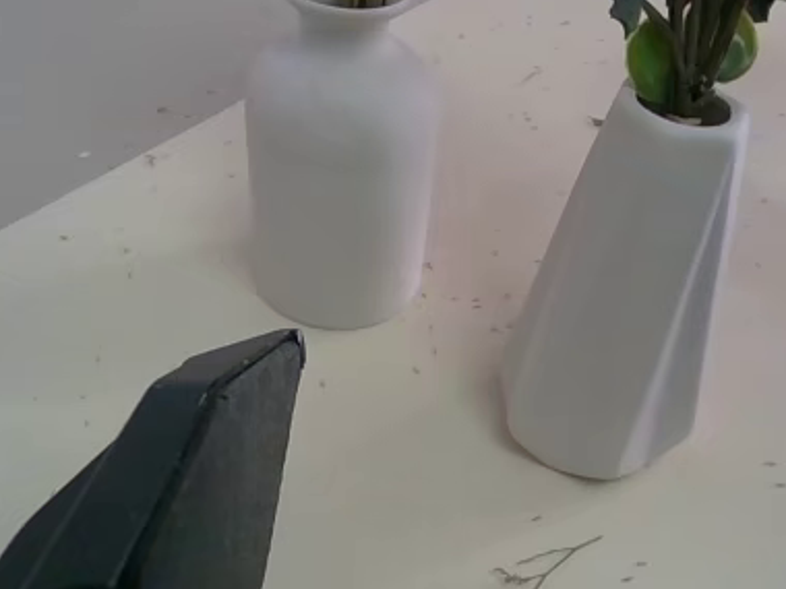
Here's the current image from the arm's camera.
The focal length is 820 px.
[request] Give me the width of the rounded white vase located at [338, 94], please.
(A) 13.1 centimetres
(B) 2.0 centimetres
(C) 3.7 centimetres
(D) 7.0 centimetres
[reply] (D)
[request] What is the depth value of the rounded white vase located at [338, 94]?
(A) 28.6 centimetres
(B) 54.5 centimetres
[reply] (A)
